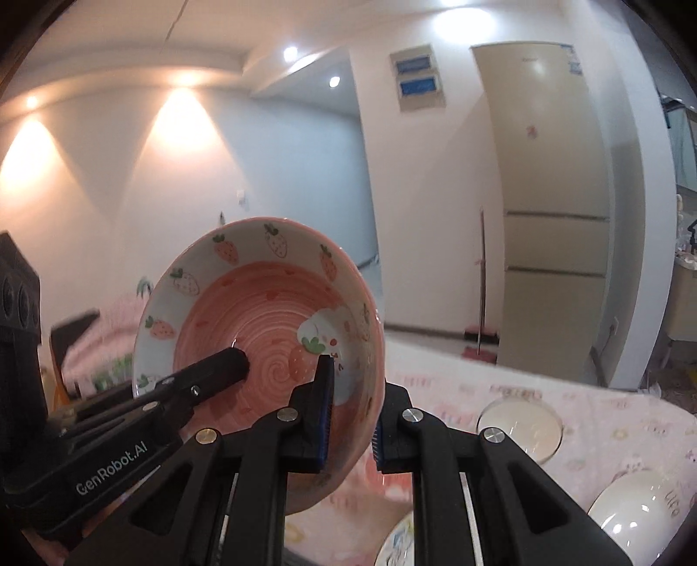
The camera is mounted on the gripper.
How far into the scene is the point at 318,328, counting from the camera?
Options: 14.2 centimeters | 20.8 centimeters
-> 14.2 centimeters
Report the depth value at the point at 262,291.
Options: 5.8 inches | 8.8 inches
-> 5.8 inches
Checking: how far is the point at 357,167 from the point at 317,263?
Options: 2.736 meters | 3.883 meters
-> 3.883 meters
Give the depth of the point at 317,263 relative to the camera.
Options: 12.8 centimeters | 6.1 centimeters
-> 12.8 centimeters
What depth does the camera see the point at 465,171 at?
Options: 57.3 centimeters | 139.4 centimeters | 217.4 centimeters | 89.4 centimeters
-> 139.4 centimeters
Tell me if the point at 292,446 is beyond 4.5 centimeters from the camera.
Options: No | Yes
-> Yes
